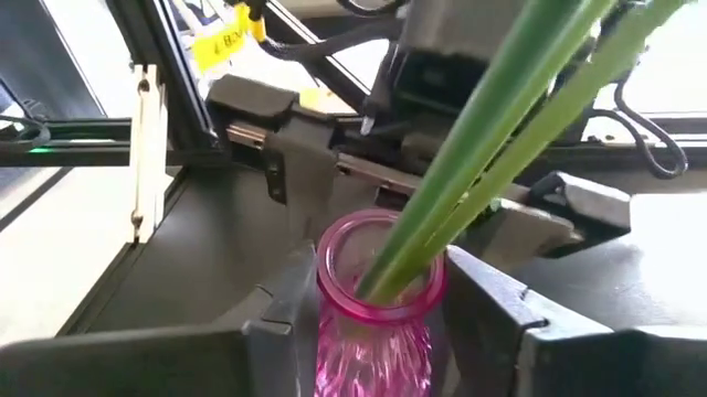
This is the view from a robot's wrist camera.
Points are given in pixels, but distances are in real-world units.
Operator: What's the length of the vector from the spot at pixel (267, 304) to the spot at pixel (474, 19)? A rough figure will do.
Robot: roughly 10 centimetres
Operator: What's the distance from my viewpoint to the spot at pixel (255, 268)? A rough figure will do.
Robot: roughly 27 centimetres
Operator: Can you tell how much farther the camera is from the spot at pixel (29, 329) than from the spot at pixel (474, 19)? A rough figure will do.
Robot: roughly 13 centimetres
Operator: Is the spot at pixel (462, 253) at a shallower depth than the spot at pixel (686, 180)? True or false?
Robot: true
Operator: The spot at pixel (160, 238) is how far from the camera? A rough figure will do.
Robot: roughly 30 centimetres
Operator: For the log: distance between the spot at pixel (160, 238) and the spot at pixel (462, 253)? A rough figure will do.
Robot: roughly 29 centimetres
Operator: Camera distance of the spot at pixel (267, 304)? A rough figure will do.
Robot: roughly 7 centimetres
